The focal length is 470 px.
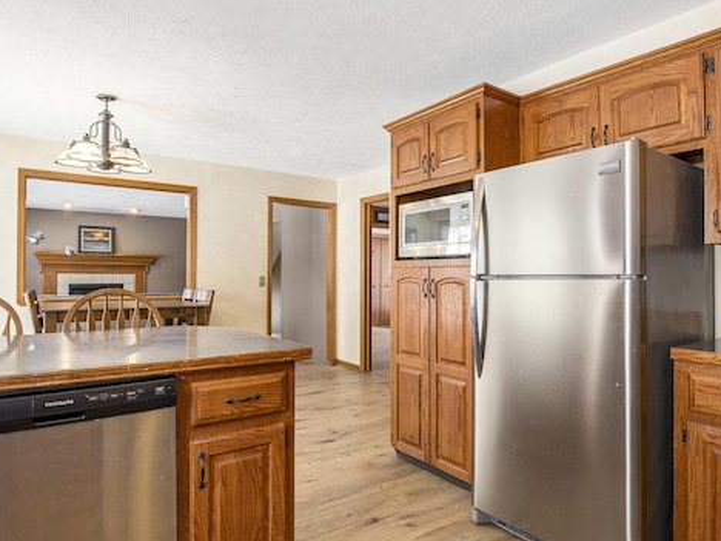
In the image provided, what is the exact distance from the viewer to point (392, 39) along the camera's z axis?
8.12ft

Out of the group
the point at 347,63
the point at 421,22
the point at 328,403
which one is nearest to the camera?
the point at 421,22

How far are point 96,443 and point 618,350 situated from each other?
169cm

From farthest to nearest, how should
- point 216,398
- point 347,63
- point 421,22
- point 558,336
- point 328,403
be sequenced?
point 328,403 → point 347,63 → point 421,22 → point 558,336 → point 216,398

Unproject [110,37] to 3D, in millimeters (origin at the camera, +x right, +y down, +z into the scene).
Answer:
(-1291, -1195, 2416)

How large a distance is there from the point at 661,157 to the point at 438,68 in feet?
4.71

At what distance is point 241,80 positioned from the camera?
2997 mm

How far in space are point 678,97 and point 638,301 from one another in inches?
37.8

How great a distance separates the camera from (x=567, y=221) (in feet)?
6.14

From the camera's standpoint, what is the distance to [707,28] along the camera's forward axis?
7.26ft

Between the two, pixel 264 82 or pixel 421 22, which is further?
pixel 264 82

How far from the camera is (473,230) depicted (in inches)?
86.9

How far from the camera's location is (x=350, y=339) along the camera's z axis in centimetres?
575

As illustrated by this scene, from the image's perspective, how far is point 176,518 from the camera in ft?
4.50

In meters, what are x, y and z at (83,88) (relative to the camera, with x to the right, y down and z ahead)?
(-1.83, -1.20, 3.08)

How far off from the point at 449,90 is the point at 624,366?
214 centimetres

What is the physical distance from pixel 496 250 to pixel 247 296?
3.75 m

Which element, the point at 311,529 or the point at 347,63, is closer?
the point at 311,529

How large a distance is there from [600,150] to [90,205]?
892 cm

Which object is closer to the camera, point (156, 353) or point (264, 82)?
point (156, 353)

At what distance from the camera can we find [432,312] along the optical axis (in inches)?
106

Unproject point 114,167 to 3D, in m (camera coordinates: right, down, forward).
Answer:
(-1.71, -0.71, 3.24)

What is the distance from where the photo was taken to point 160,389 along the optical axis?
1.32 meters
